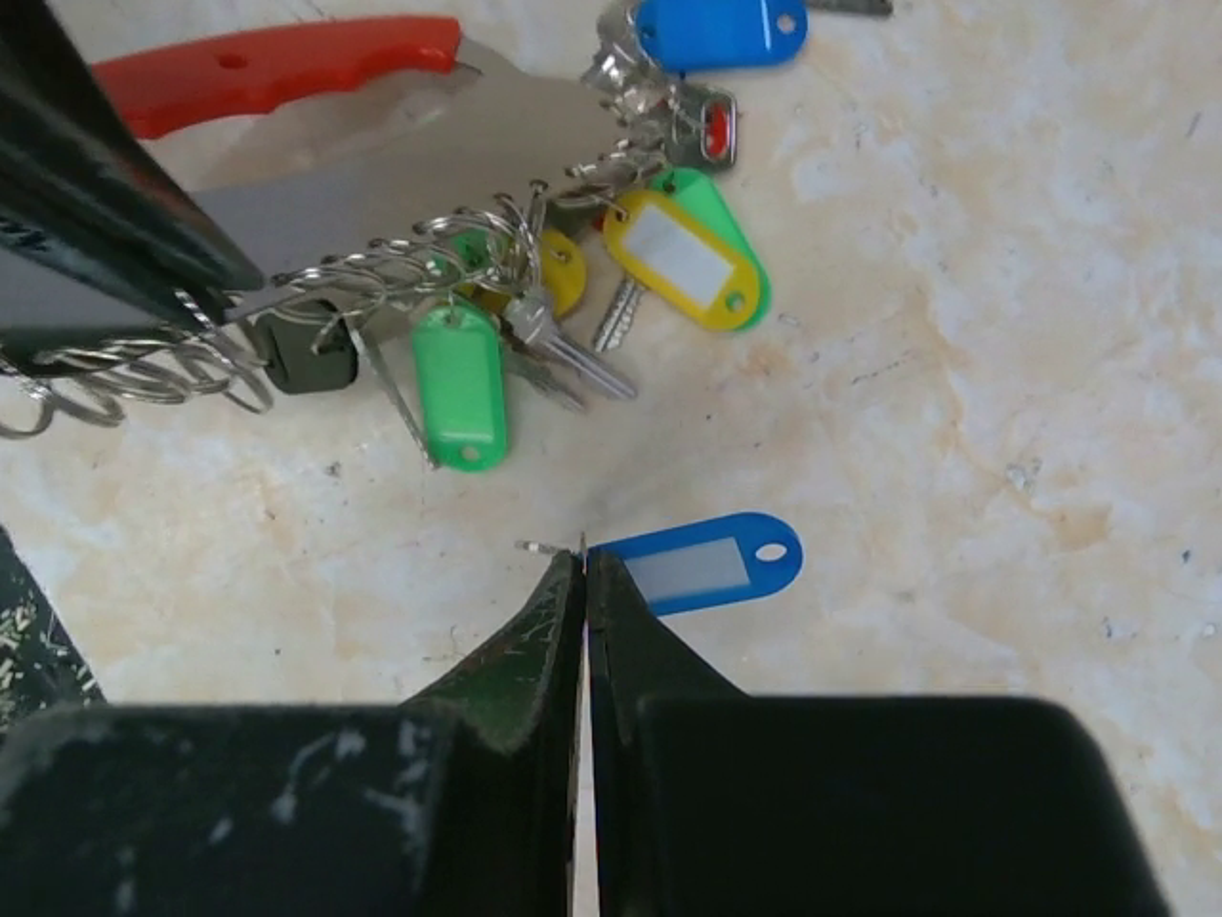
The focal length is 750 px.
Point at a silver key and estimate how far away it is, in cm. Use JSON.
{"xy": [516, 362], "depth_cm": 20.5}
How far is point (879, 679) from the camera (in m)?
0.227
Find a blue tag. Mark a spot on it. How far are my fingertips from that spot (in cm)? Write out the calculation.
Where the fingertips would meet: at (592, 566), depth ≈ 14.9 cm
Blue tag: at (690, 37), depth ≈ 20.3 cm
Forward = object depth − fingertip depth = 20.3 − 14.9 = 5.4 cm
Right of the fingertips ≈ 2.5 cm
Down from the fingertips ≈ -13.7 cm
Total distance = √(forward² + right² + down²) = √(5.4² + 2.5² + (-13.7)²) = 14.9 cm
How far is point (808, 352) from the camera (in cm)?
21.8
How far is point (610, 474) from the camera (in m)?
0.215
